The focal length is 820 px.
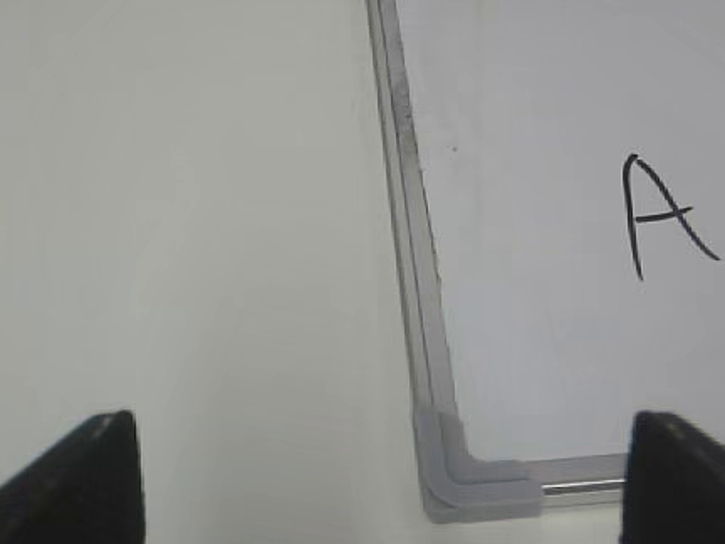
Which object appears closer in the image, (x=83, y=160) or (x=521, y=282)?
(x=521, y=282)

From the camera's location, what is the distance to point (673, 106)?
472 millimetres

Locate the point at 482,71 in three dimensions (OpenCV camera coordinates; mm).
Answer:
(74, -123, 505)

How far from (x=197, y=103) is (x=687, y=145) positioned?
0.291m

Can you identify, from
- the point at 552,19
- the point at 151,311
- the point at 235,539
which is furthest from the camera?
the point at 552,19

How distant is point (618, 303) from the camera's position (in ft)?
1.303

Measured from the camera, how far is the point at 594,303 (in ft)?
1.307

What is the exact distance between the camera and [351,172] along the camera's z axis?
0.470 metres

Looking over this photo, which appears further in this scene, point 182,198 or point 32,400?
point 182,198

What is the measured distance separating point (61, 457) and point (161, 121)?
0.435 meters

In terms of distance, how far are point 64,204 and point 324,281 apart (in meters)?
0.166

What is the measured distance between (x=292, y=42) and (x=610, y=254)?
0.258 m

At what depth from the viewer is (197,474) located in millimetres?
368

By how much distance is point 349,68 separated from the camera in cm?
52.5

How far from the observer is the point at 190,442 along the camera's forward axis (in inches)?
14.88

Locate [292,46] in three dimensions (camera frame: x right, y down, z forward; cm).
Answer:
(-4.6, -14.9, 54.3)

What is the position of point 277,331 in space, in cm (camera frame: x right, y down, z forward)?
(-4.2, 3.0, 41.0)

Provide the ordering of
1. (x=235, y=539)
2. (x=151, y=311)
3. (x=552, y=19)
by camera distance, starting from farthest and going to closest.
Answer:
(x=552, y=19), (x=151, y=311), (x=235, y=539)

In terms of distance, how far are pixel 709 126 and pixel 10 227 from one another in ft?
1.295

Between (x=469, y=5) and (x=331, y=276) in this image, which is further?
(x=469, y=5)

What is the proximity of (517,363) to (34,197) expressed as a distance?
0.293 m

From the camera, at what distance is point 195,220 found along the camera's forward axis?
45.9 centimetres

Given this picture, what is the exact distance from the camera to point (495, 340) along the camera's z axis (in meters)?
0.391
